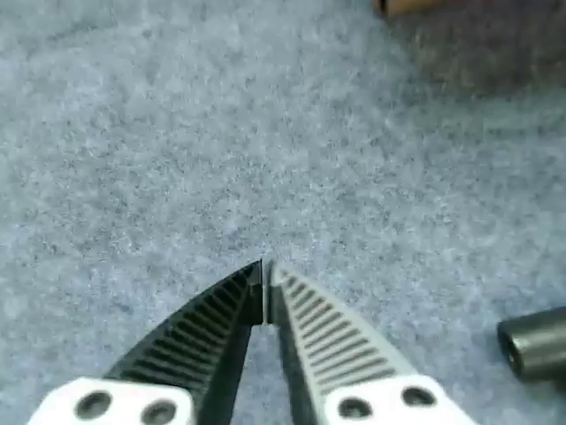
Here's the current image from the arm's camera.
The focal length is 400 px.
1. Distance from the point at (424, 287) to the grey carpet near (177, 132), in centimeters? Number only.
9.8
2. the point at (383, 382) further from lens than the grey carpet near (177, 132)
No
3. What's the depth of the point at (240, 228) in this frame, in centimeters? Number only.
13.6
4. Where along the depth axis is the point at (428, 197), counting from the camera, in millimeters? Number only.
127
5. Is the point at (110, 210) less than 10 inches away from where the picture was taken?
Yes
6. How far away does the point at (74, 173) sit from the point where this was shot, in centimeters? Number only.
15.1
